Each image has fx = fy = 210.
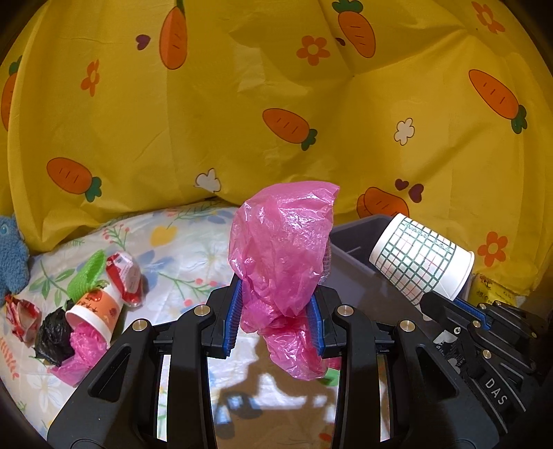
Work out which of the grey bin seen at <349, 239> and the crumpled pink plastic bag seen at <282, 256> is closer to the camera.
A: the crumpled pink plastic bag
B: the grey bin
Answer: A
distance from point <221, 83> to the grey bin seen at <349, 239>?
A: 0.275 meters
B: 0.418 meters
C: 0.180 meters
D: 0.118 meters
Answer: B
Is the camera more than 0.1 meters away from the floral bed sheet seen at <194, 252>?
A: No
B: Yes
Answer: B
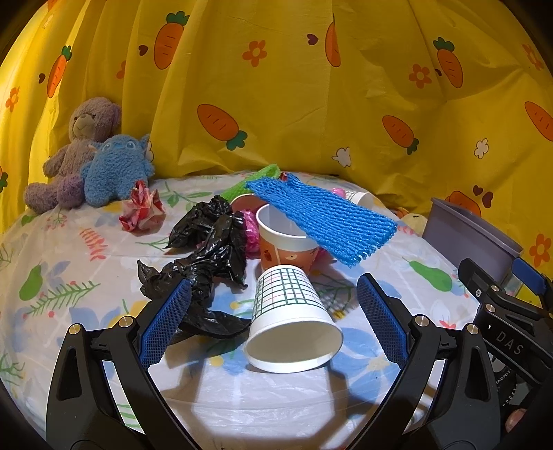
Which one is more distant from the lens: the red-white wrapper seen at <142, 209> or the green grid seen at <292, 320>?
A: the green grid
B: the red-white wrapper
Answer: B
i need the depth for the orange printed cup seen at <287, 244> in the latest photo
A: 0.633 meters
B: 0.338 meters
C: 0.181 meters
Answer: C
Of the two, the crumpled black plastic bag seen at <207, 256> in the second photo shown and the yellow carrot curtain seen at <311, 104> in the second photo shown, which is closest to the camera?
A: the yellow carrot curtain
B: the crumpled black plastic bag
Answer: B
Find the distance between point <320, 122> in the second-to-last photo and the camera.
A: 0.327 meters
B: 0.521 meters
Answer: B
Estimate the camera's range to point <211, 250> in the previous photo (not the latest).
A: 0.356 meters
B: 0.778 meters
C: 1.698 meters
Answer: A
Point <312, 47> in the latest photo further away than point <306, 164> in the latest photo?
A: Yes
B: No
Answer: B
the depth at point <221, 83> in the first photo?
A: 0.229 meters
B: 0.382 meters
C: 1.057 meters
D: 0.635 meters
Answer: B
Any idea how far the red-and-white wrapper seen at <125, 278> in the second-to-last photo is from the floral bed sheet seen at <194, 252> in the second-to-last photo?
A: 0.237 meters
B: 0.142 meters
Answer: B
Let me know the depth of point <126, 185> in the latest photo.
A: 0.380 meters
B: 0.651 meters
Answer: A
